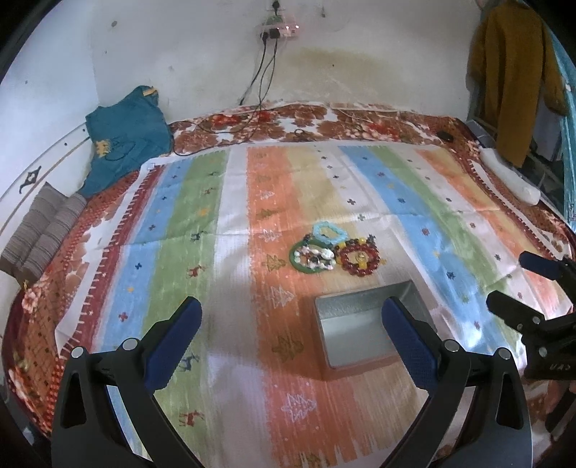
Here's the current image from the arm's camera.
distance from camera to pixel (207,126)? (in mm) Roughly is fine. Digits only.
823
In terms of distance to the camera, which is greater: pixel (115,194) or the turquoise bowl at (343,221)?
Not visible.
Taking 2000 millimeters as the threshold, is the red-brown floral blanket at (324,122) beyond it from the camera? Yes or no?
No.
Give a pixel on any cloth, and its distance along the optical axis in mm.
(230,216), 452 millimeters
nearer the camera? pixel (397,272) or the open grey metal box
open grey metal box
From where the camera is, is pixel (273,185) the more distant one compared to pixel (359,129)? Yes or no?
No.
